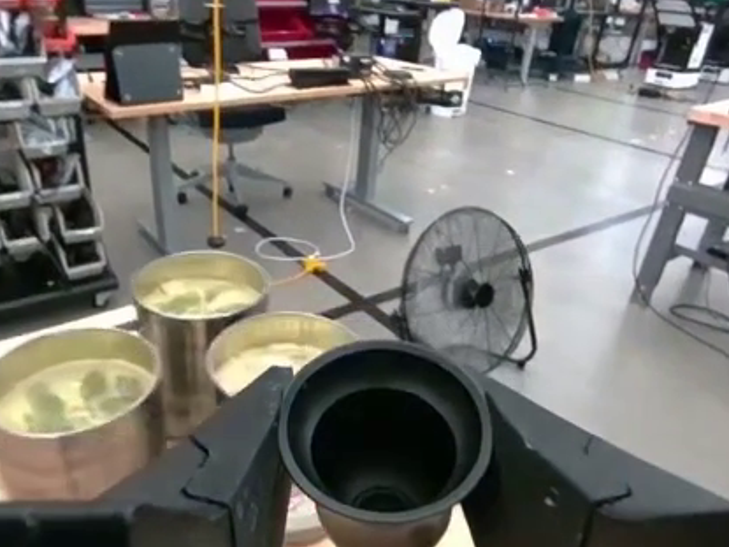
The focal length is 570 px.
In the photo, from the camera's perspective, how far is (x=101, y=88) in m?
2.017

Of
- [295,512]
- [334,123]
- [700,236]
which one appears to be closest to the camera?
[295,512]

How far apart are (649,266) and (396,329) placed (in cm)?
115.0

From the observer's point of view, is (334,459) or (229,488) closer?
(229,488)

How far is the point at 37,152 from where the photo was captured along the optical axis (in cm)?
184.4

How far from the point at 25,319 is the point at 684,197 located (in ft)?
8.340

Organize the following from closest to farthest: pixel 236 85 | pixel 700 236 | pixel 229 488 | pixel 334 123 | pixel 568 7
pixel 229 488 → pixel 236 85 → pixel 700 236 → pixel 334 123 → pixel 568 7

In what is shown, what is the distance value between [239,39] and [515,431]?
3.105 metres

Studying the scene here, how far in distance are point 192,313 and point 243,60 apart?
279.6 centimetres

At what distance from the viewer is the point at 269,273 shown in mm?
2541

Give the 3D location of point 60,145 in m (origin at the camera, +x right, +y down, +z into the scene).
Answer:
(-1.051, -0.444, 1.877)

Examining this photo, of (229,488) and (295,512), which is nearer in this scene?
(229,488)

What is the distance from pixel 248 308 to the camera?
293 millimetres

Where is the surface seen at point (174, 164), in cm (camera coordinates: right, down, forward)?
(-117.1, -66.8, 341.4)

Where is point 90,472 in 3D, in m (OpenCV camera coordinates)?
(-0.113, 0.082, 0.221)

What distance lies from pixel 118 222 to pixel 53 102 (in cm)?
110.5

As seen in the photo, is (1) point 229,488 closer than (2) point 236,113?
Yes

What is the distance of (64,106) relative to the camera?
181.4cm

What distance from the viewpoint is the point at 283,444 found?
8.2 centimetres

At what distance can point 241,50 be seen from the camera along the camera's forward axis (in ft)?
9.328

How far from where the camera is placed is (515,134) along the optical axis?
16.257 ft

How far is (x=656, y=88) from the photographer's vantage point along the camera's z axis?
6.395m

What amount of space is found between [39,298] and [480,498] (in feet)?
7.221
